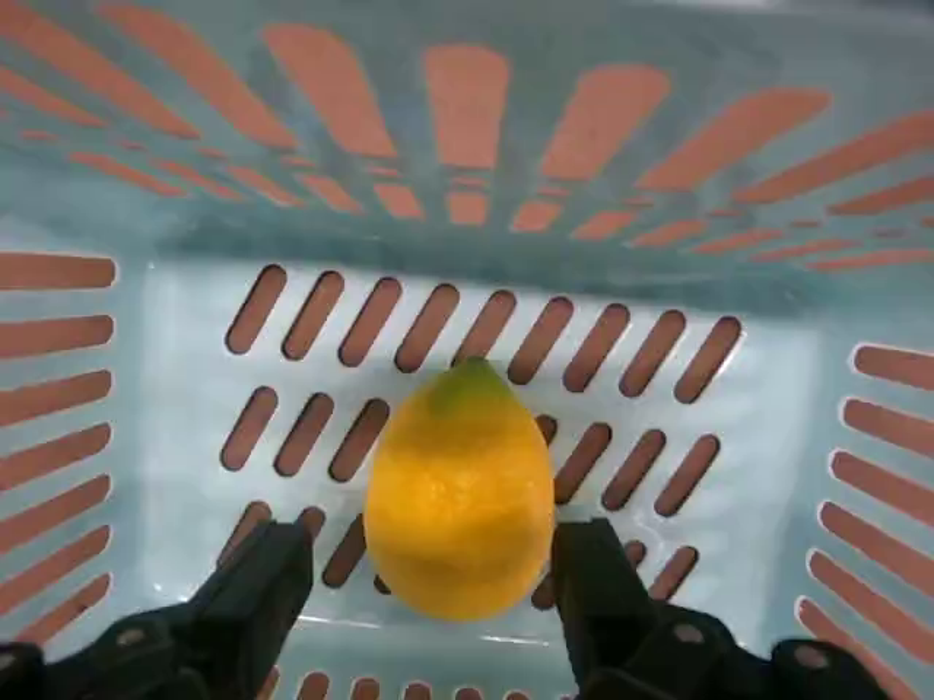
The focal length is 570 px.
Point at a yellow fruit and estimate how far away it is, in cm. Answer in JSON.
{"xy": [460, 496], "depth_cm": 16.7}
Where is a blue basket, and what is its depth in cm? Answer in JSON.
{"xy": [467, 118], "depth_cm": 8.7}
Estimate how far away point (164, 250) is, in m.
0.207
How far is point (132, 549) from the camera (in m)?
0.219
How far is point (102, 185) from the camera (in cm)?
16.5
